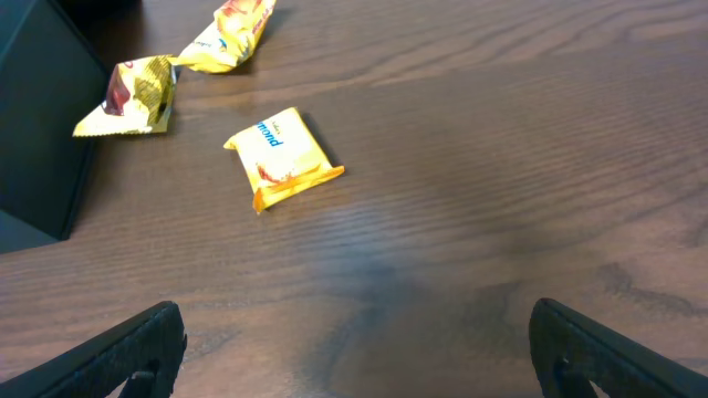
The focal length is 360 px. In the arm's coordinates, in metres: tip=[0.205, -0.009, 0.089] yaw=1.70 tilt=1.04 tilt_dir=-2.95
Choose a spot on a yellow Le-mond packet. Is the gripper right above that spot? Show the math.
Yellow Le-mond packet: pixel (283, 158)
Going straight down, the gripper lands at: (372, 383)
Error right in the picture ≈ -0.051 m
Error up in the picture ≈ 0.126 m
Picture right, in the arm's axes = (cos(yaw), sin(yaw)) = (cos(1.70), sin(1.70)) = (-0.129, 0.992)
Picture up, in the arm's axes = (-sin(yaw), cos(yaw)) = (-0.992, -0.129)
Move = error right * picture right + error up * picture up = -0.051 * (-0.129, 0.992) + 0.126 * (-0.992, -0.129) = (-0.118, -0.067) m
Goal = tip + move = (0.205, -0.009) + (-0.118, -0.067) = (0.087, -0.076) m
Distance to move = sqrt((-0.118)^2 + (-0.067)^2) = 0.136 m
Lined up (within 0.02 m)? 0.136 >= 0.02, so no
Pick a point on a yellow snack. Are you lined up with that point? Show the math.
Yellow snack: pixel (134, 111)
Going straight down, the gripper lands at: (372, 383)
Error right in the picture ≈ -0.167 m
Error up in the picture ≈ 0.174 m
Picture right, in the arm's axes = (cos(yaw), sin(yaw)) = (cos(1.70), sin(1.70)) = (-0.129, 0.992)
Picture up, in the arm's axes = (-sin(yaw), cos(yaw)) = (-0.992, -0.129)
Move = error right * picture right + error up * picture up = -0.167 * (-0.129, 0.992) + 0.174 * (-0.992, -0.129) = (-0.151, -0.188) m
Goal = tip + move = (0.205, -0.009) + (-0.151, -0.188) = (0.054, -0.197) m
Distance to move = sqrt((-0.151)^2 + (-0.188)^2) = 0.241 m
Lined up (within 0.02 m)? 0.241 >= 0.02, so no
